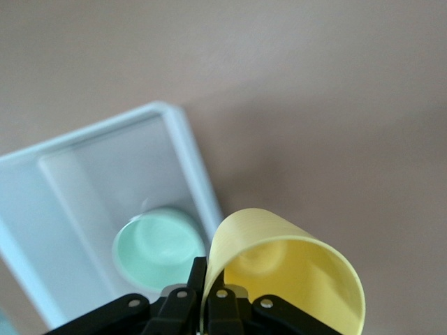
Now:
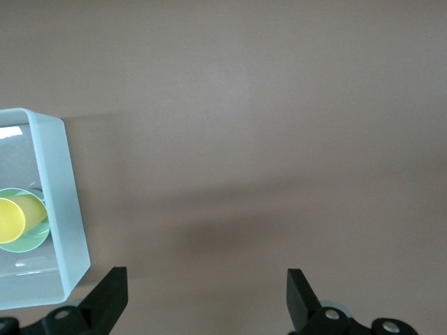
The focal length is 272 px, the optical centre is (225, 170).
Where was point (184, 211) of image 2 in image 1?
[366, 203]
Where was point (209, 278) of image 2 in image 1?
[400, 279]
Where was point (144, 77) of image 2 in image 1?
[298, 16]
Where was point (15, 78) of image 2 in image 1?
[107, 63]
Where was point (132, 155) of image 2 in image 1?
[289, 142]
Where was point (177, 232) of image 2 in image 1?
[357, 231]
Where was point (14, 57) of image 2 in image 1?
[99, 32]
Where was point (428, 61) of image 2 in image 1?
out of view
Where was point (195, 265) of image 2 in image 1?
[382, 267]
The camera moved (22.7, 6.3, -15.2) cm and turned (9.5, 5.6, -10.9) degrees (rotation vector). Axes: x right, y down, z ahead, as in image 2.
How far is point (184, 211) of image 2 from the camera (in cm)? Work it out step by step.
In image 1: (366, 203)
Lens distortion: small
Corrected for the turn = (366, 203) rotated by (-9.5, -5.6, 10.9) degrees = (326, 271)
Shift in x = 326 - 184 = 142 px
Pixels from centre = 326 - 225 = 101 px
Depth = (focal length * move right - pixels from centre * move ahead) / shift = (272 * 22.7 - 101 * (-15.2)) / 142 = (6174.4 - (-1535.2)) / 142 = 7709.6 / 142 = 54.3 cm
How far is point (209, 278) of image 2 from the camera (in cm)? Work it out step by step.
In image 1: (400, 279)
Lens distortion: small
Corrected for the turn = (400, 279) rotated by (-9.5, -5.6, 10.9) degrees = (350, 359)
Shift in x = 350 - 209 = 141 px
Pixels from centre = 350 - 225 = 125 px
Depth = (focal length * move right - pixels from centre * move ahead) / shift = (272 * 22.7 - 125 * (-15.2)) / 141 = (6174.4 - (-1900)) / 141 = 8074.4 / 141 = 57.3 cm
